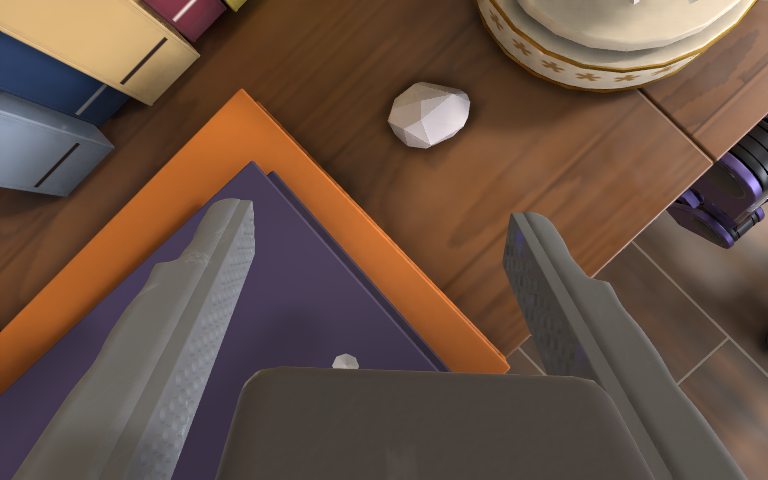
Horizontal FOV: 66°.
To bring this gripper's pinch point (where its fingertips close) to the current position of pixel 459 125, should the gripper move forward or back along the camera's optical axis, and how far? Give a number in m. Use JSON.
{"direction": "forward", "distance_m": 0.135}

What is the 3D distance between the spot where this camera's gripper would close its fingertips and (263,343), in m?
0.101

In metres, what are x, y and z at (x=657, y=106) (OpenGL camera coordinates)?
(0.139, 0.068, -0.304)

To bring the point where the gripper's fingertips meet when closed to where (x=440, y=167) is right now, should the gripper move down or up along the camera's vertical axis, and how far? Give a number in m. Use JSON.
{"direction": "up", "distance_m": 0.036}

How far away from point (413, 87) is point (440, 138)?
2.9 centimetres

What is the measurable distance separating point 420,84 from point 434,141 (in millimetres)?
30

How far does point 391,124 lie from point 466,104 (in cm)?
3.9

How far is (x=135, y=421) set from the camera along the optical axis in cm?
8.7

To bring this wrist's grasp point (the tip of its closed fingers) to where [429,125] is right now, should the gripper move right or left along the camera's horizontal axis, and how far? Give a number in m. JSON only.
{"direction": "right", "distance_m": 0.024}

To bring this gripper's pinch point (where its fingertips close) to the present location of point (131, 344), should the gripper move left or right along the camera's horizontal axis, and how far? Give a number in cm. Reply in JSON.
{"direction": "left", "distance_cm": 4.2}

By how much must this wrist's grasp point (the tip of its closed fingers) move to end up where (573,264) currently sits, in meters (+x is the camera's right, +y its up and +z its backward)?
(0.045, -0.008, 0.029)

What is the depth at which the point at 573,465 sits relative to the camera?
0.137 ft

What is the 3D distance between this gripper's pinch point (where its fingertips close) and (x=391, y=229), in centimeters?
14.7

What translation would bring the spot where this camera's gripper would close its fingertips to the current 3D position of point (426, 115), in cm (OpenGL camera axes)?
(2.2, 6.0, -12.9)

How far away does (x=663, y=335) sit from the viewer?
3.801ft

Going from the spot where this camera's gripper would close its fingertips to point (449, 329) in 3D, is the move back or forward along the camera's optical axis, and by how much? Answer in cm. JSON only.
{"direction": "forward", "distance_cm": 10.0}

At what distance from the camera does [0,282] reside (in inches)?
13.32

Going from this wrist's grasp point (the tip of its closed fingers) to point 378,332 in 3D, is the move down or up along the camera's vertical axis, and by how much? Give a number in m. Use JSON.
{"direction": "down", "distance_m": 0.039}

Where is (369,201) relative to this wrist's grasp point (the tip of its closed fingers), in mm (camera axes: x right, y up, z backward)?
(-7, 18, -148)

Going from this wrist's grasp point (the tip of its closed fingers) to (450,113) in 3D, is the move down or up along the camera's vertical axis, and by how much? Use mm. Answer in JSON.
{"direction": "up", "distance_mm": 62}
